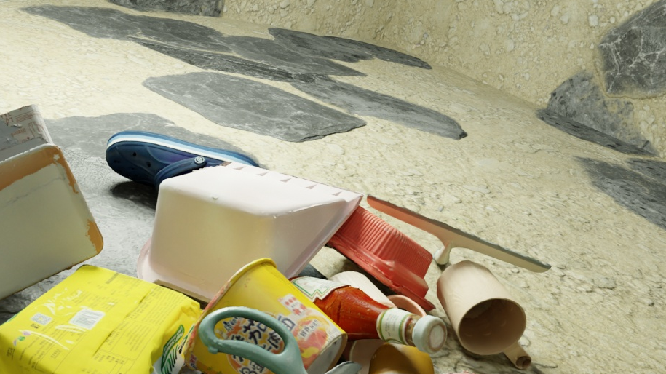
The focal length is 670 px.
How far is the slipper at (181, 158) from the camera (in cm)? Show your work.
Edge pixels: (115, 134), (257, 165)
Real size parallel to the image plane ≈ 22.7 cm
Apparent size = √((257 − 115)² + (165 − 134)²) = 145 px
Distance from the camera = focal length × real size / apparent size = 670 × 22.7 / 145 = 104.9 cm
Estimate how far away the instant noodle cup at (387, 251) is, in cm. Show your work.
Edge pixels: (332, 236), (434, 307)
Real size parallel to the image plane ≈ 16.9 cm
Apparent size = √((434 − 332)² + (307 − 236)²) = 124 px
Distance from the camera = focal length × real size / apparent size = 670 × 16.9 / 124 = 91.3 cm
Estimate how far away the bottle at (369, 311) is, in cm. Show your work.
Edge pixels: (291, 281), (446, 339)
Real size parallel to the image plane ≈ 17.1 cm
Apparent size = √((446 − 291)² + (339 − 281)²) = 165 px
Distance from the camera = focal length × real size / apparent size = 670 × 17.1 / 165 = 69.4 cm
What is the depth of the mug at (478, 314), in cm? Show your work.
Edge pixels: (443, 270), (527, 367)
Real size parallel to the image plane ≈ 16.6 cm
Apparent size = √((527 − 443)² + (367 − 270)²) = 128 px
Distance from the camera = focal length × real size / apparent size = 670 × 16.6 / 128 = 86.9 cm
